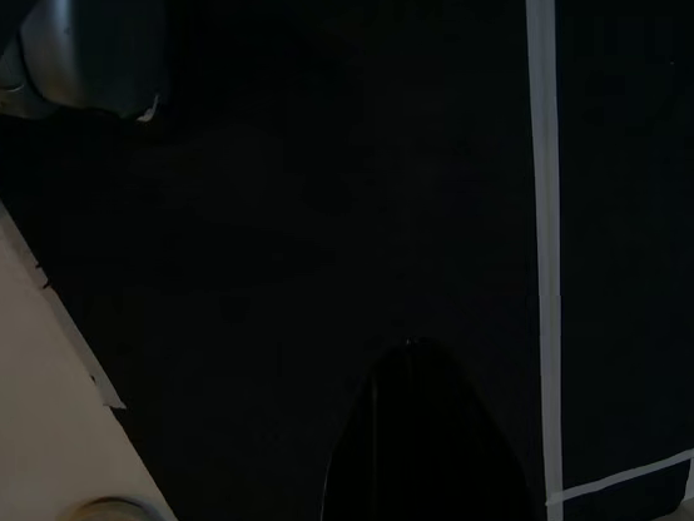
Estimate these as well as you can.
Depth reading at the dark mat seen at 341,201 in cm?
By my estimate, the dark mat seen at 341,201 is 46.3 cm from the camera.
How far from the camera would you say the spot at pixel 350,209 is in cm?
Looking through the camera, the spot at pixel 350,209 is about 46.7 cm away.
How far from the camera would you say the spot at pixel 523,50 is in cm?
The spot at pixel 523,50 appears at a camera distance of 45.5 cm.
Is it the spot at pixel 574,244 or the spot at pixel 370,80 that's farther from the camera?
Between the spot at pixel 574,244 and the spot at pixel 370,80, the object deeper in the scene is the spot at pixel 574,244.
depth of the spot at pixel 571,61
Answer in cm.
The spot at pixel 571,61 is at a depth of 45.4 cm.
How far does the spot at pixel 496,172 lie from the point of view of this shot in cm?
The spot at pixel 496,172 has a depth from the camera of 49.0 cm.
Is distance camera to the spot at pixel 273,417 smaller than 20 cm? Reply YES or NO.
NO
